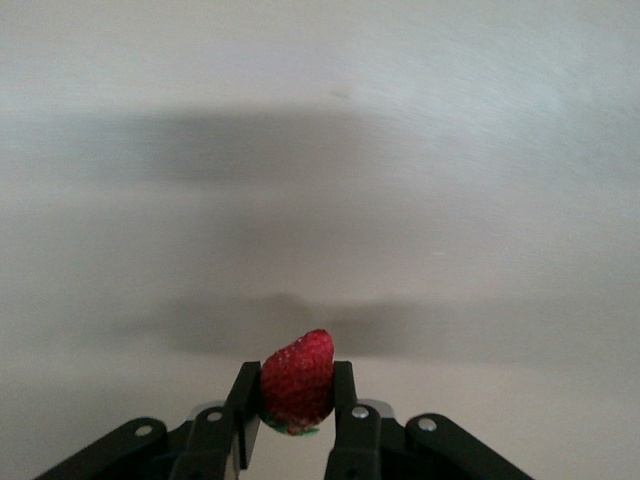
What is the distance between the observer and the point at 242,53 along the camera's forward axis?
0.536ft

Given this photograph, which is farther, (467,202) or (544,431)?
(544,431)

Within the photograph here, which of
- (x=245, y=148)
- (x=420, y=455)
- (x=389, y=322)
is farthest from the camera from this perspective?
(x=389, y=322)

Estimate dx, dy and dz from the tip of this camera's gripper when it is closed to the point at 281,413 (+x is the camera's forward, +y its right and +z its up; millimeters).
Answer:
(-25, -4, -2)

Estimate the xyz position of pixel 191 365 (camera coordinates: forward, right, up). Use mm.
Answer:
(211, -72, -68)

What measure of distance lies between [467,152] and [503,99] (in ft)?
0.083

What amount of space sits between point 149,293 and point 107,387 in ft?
0.225

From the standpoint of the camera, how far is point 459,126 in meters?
0.166

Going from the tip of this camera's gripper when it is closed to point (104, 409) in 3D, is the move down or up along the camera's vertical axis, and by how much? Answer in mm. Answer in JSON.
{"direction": "down", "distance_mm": 39}

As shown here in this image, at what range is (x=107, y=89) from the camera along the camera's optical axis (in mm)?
171

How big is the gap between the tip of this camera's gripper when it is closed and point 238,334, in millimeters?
53

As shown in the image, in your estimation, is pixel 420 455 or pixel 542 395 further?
pixel 542 395

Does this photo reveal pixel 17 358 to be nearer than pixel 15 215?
No

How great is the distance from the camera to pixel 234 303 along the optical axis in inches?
7.80

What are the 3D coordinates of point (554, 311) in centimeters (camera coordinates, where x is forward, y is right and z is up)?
(18.7, 11.3, -3.4)

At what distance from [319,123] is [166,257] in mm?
100

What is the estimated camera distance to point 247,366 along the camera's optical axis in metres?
0.157

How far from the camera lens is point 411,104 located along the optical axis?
0.541ft

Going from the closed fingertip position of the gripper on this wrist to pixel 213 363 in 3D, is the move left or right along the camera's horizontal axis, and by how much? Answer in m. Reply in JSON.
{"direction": "left", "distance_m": 0.048}

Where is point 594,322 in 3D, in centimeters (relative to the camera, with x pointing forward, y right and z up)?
(18.8, 13.3, -4.0)

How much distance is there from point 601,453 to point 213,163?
0.835 feet

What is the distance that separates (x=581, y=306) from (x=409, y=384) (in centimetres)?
9.3

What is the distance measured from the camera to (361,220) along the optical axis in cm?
18.1

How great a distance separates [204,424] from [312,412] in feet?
0.135

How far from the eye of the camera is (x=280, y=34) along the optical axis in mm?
160

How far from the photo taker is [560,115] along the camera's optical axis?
162 millimetres

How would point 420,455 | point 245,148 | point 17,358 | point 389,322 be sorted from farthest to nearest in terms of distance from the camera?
point 17,358
point 389,322
point 245,148
point 420,455
